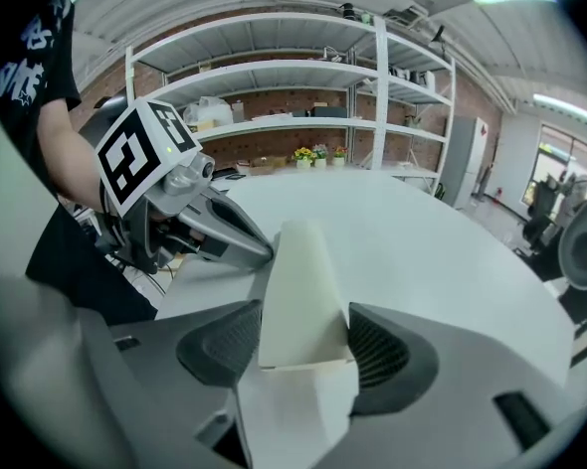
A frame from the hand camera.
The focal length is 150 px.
Find the distance between the spot at (x=236, y=146) and the camera.
Answer:
The estimated depth of the spot at (x=236, y=146) from the camera is 5.0 ft.
Now find how far the spot at (x=236, y=146) is from the spot at (x=284, y=101).
Answer:
Measured point to point, the spot at (x=284, y=101) and the spot at (x=236, y=146) are 2.4 ft apart.
How much farther from the viewer is the spot at (x=284, y=101) than the spot at (x=352, y=200)?
Answer:
Along the optical axis, the spot at (x=284, y=101) is offset behind the spot at (x=352, y=200) by 3.1 ft.
